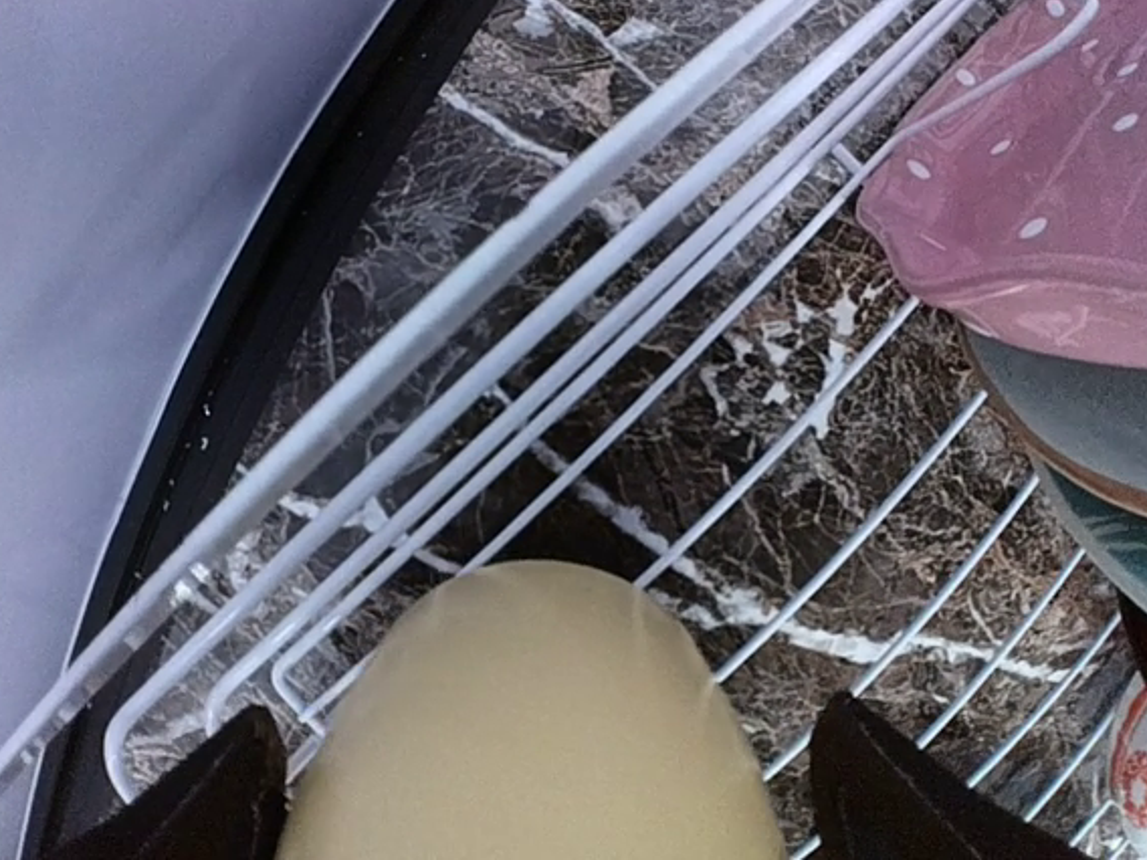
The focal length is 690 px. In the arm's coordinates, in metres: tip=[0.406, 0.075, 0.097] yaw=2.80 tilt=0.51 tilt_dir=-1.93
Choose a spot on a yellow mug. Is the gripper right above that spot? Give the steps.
Yellow mug: pixel (534, 699)
Spot straight below the gripper: (551, 745)
Offset right in the image: about -0.002 m
Offset up in the image: about 0.010 m
Image right, in the arm's axes = (cos(yaw), sin(yaw)) = (cos(2.80), sin(2.80)) = (-0.942, 0.335)
Image up, in the arm's axes = (-sin(yaw), cos(yaw)) = (-0.335, -0.942)
Move = offset right * image right + offset up * image up = -0.002 * (-0.942, 0.335) + 0.010 * (-0.335, -0.942) = (-0.001, -0.010) m
New position = tip + move = (0.406, 0.075) + (-0.001, -0.010) = (0.405, 0.065) m
Distance to move = sqrt((-0.001)^2 + (-0.010)^2) = 0.010 m
Lined up (within 0.02 m)? 0.010 < 0.02, so yes
